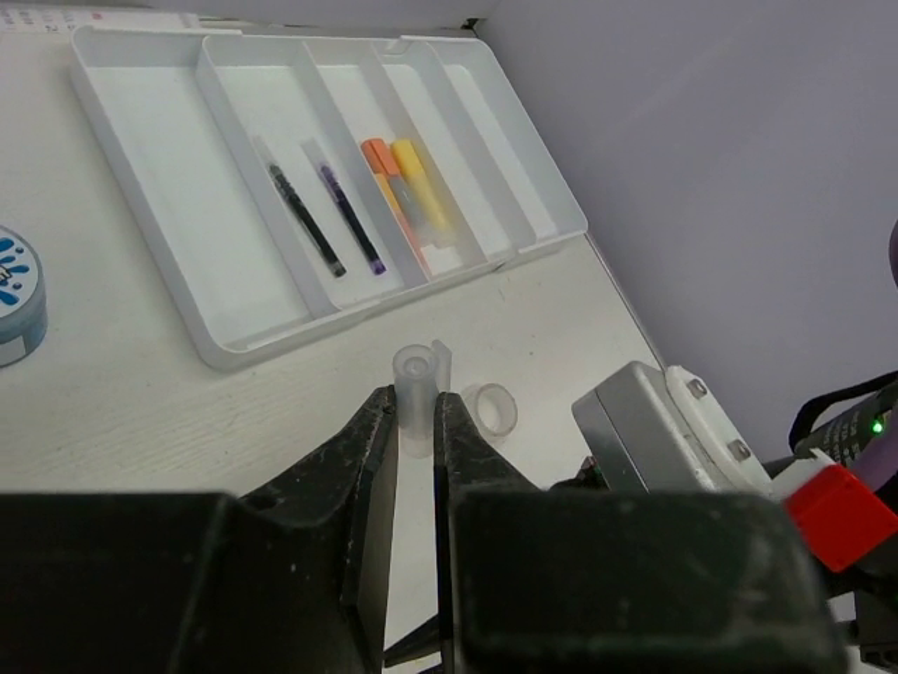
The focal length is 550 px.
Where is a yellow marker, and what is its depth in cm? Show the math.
Position in the image: (403, 150)
Opposite edges: (397, 139), (448, 244)
Size in the image = √((448 - 397)² + (244 - 139)²) = 117 px
True size ≈ 11.7 cm
Distance = focal length × true size / size in the image = 550 × 11.7 / 117 = 55.0 cm
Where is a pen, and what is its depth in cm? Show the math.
Position in the image: (282, 183)
Opposite edges: (252, 138), (341, 276)
Size in the image = √((341 - 252)² + (276 - 138)²) = 164 px
True size ≈ 14.4 cm
Distance = focal length × true size / size in the image = 550 × 14.4 / 164 = 48.3 cm
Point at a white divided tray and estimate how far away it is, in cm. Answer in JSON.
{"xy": [176, 104], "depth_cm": 45.4}
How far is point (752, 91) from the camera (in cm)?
57.8
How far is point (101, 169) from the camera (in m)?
0.406
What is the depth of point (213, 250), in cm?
42.9
